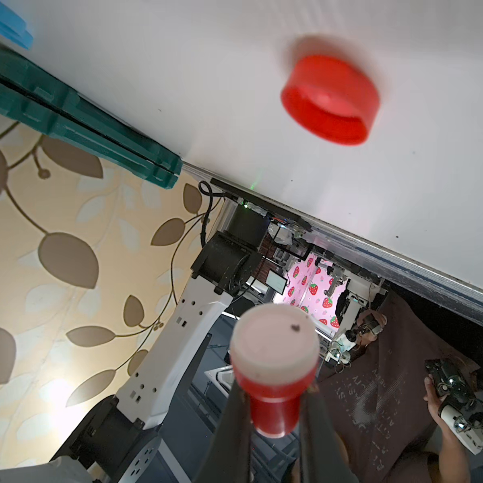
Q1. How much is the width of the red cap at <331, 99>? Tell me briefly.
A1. Probably around 0.02 metres.

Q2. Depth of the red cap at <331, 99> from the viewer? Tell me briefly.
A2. Looks like 0.06 metres.

